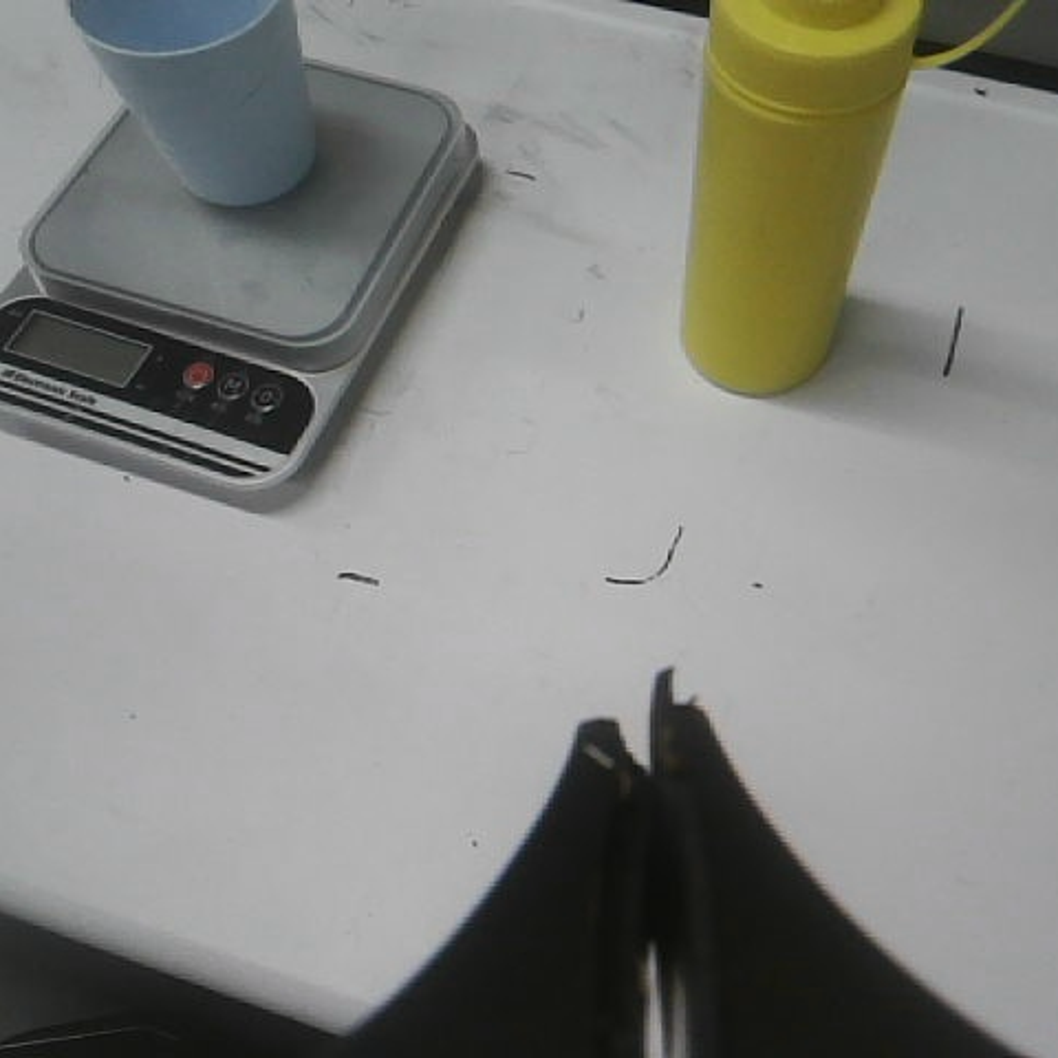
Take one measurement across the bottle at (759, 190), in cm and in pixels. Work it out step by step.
Real size ≈ 5.8 cm
Opposite edges: (696, 185), (869, 200)
Size in the image = √((869 - 696)² + (200 - 185)²) = 174 px
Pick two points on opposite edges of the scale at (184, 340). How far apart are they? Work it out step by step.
Real size ≈ 14.9 cm
Opposite edges: (69, 174), (378, 348)
Size in the image = √((378 - 69)² + (348 - 174)²) = 355 px
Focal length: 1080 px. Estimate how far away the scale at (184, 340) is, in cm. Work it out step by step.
Depth = focal length × real size / size in the image = 1080 × 14.9 / 355 = 45.3 cm
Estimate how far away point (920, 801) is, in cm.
36.3
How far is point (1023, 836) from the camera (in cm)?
35.8
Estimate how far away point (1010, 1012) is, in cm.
33.2
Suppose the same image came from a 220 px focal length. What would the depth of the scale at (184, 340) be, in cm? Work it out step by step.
Depth = focal length × real size / size in the image = 220 × 14.9 / 355 = 9.2 cm
